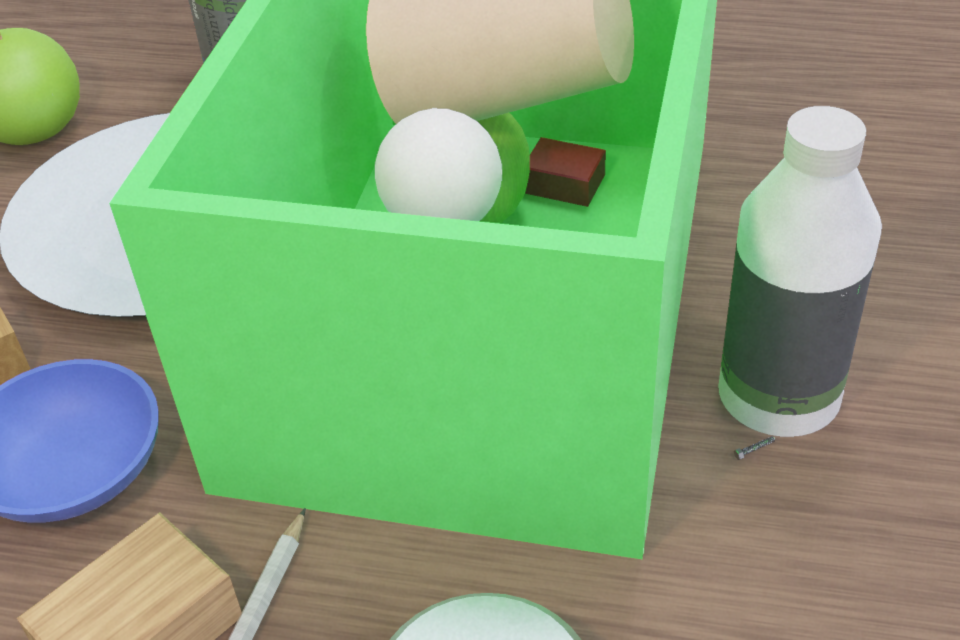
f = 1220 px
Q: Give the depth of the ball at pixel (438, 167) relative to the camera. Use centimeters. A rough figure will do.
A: 52
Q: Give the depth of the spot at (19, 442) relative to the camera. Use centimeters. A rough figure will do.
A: 58
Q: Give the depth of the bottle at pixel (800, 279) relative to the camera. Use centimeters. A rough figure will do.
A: 50
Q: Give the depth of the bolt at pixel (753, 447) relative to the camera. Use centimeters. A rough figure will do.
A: 56
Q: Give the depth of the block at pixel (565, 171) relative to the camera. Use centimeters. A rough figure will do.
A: 68
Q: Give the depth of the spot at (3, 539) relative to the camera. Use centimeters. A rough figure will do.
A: 55
